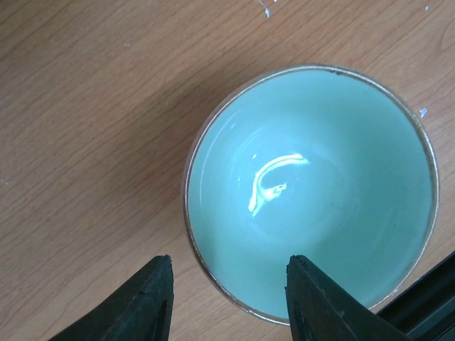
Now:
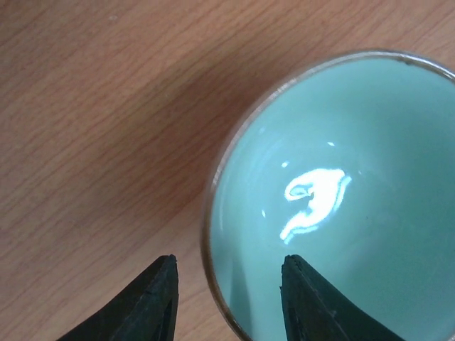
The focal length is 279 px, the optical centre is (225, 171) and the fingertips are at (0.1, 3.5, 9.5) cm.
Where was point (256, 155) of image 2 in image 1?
[229, 147]
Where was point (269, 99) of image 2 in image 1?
[232, 100]
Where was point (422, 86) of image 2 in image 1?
[354, 91]
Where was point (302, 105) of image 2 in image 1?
[263, 106]
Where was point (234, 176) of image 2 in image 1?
[210, 163]
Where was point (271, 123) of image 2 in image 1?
[240, 119]
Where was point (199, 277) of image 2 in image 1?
[189, 255]
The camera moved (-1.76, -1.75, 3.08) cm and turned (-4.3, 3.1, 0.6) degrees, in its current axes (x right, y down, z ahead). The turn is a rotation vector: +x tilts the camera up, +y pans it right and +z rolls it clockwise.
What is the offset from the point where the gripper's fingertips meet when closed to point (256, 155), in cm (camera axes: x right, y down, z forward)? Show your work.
Same point in image 1: (229, 147)
Lens distortion: small
Corrected for the turn = (229, 147) rotated by (4.3, -3.1, -0.6) degrees = (213, 126)
Disparity in x = 213 - 256 = -43 px
Pixels from centre = 213 - 225 = -12 px
Depth = (focal length * move right - pixels from centre * move ahead) / disparity = (279 * (-1.76) - (-12) * 3.08) / (-43) = (-491.04 - (-36.96)) / (-43) = -454.08 / (-43) = 10.6 cm
Right of the camera = (x - centre x) * depth / focal length = (256 - 225) * 10.6 / 279 = 1.2 cm
Down from the camera = (y - centre y) * depth / focal length = (155 - 171) * 10.6 / 279 = -0.6 cm
Offset = (right, down, depth) - fingertips = (1.2, -0.6, 10.6) - (0.1, 3.5, 9.5) = (1.1, -4.1, 1.1) cm
Between the fingers? no
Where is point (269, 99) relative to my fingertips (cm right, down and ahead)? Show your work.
Same point in image 1: (232, 100)
Lens distortion: small
Corrected for the turn = (232, 100) rotated by (4.3, -3.1, -0.6) degrees = (216, 77)
Disparity in x = 216 - 269 = -53 px
Pixels from centre = 216 - 225 = -9 px
Depth = (focal length * move right - pixels from centre * move ahead) / disparity = (279 * (-1.76) - (-9) * 3.08) / (-53) = (-491.04 - (-27.72)) / (-53) = -463.32 / (-53) = 8.7 cm
Right of the camera = (x - centre x) * depth / focal length = (269 - 225) * 8.7 / 279 = 1.4 cm
Down from the camera = (y - centre y) * depth / focal length = (99 - 171) * 8.7 / 279 = -2.2 cm
Offset = (right, down, depth) - fingertips = (1.4, -2.2, 8.7) - (0.1, 3.5, 9.5) = (1.3, -5.7, -0.8) cm
Between the fingers? no
